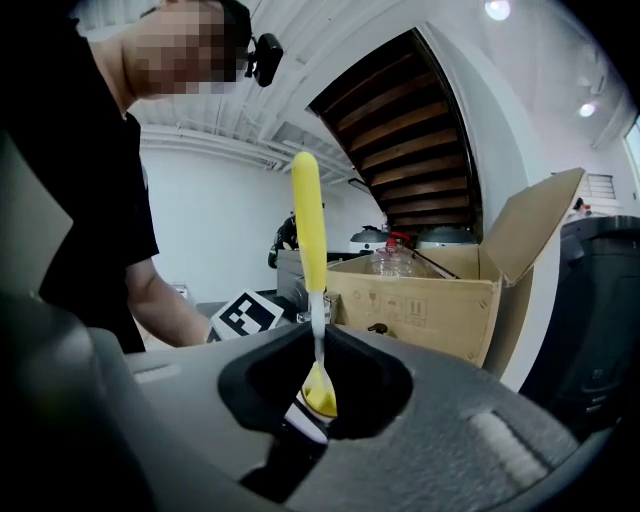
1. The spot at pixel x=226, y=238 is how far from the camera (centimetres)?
That's 200.4 cm.
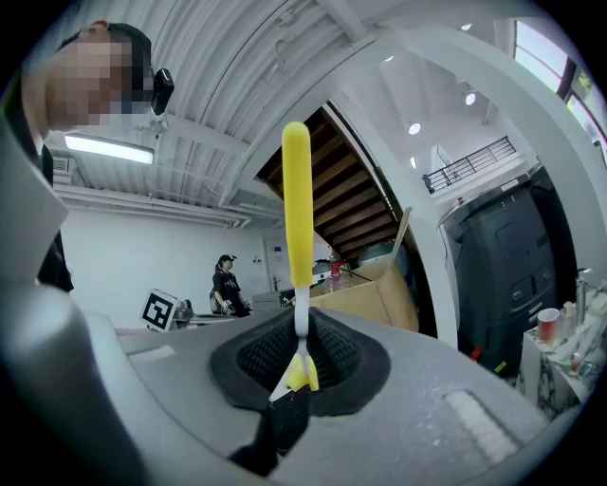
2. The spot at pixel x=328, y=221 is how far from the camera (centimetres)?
That's 238.7 cm.
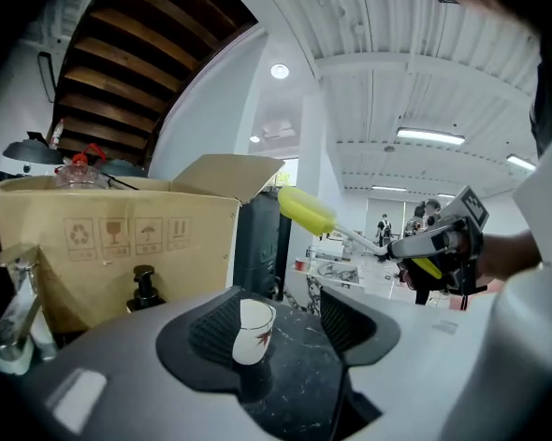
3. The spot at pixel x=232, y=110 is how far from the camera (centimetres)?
That's 68.3 cm.
